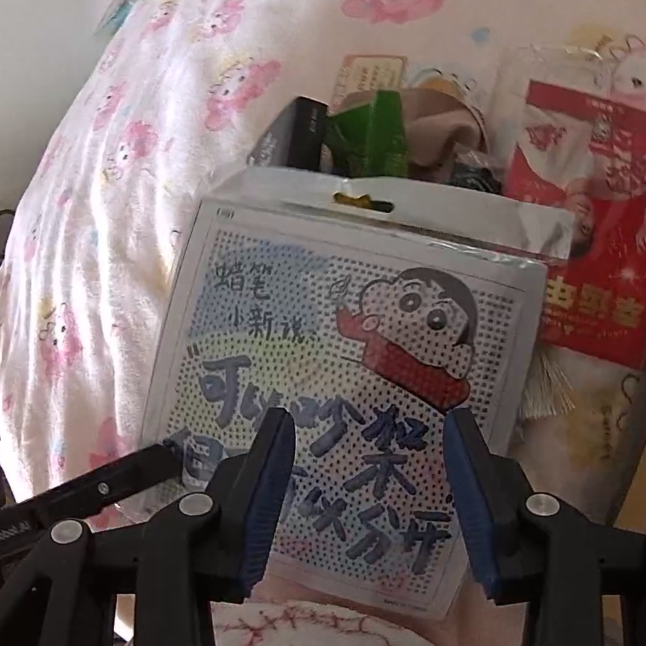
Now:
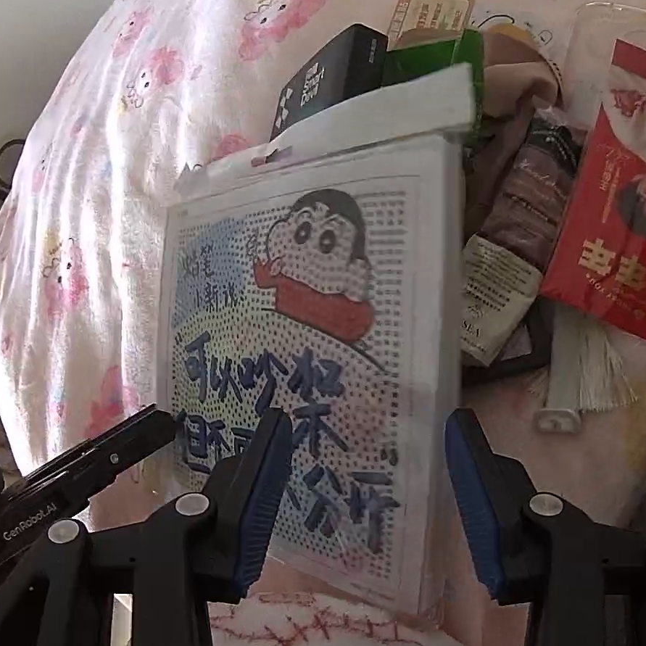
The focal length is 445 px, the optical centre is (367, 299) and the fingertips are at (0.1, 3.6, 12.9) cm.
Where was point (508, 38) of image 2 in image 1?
[435, 91]
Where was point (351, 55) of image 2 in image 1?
[294, 127]
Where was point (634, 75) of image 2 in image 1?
[548, 110]
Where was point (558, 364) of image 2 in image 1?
[499, 381]
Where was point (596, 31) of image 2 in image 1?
[517, 72]
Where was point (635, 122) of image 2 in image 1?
[550, 154]
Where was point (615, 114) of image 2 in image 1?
[531, 149]
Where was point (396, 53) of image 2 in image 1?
[337, 117]
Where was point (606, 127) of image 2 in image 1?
[522, 163]
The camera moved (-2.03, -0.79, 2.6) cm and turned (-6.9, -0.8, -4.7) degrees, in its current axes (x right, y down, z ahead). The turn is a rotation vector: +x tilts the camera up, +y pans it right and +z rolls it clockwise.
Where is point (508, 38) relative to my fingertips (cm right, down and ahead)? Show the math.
In image 1: (435, 91)
Lens distortion: too large to triangulate
Depth ≈ 19.9 cm
Right of the camera ≈ 7.6 cm
Down from the camera ≈ -14.0 cm
Offset = (right, down, depth) − fingertips = (7.6, -14.0, 19.9) − (0.1, 3.6, 12.9) = (7.5, -17.6, 7.0) cm
Would the fingertips close on that exact spot? no
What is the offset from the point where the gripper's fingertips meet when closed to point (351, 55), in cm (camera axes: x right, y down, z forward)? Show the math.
In image 1: (294, 127)
Lens distortion: large, but it mostly cancels out here
Corrected for the turn = (294, 127) rotated by (6.9, 0.8, 4.7) degrees = (314, 57)
Disparity in x = 314 − 351 = -37 px
Pixels from centre = 314 − 367 = -53 px
Depth = (focal length × move right − pixels from centre × move ahead) / disparity = (445 × (-2.03) − (-53) × 2.6) / (-37) = (-903.35 − (-137.8)) / (-37) = -765.55 / (-37) = 20.7 cm
Right of the camera ≈ -0.8 cm
Down from the camera ≈ -12.7 cm
Offset = (right, down, depth) − fingertips = (-0.8, -12.7, 20.7) − (0.1, 3.6, 12.9) = (-0.9, -16.3, 7.8) cm
Would the fingertips close on that exact spot? no
